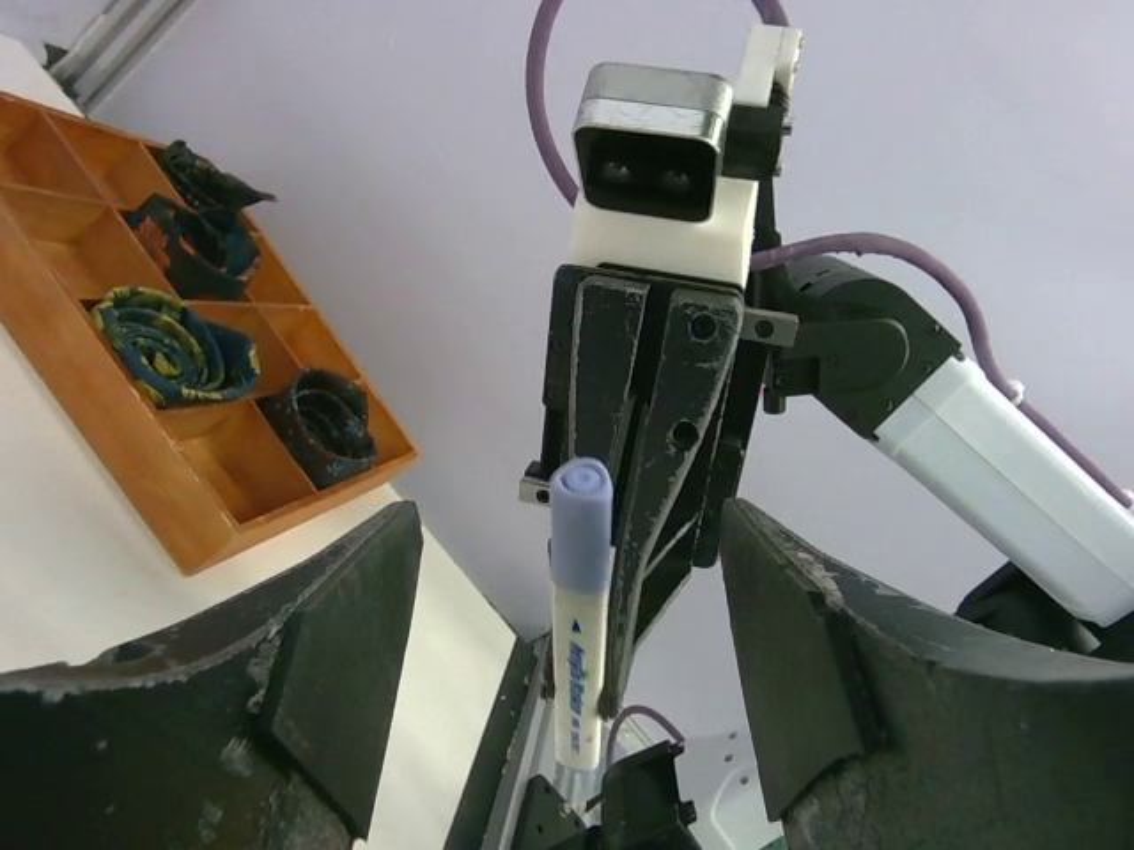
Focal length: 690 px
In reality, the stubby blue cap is 0.5 inches wide.
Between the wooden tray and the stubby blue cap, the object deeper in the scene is the wooden tray.
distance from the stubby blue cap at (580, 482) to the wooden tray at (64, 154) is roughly 21.1 inches
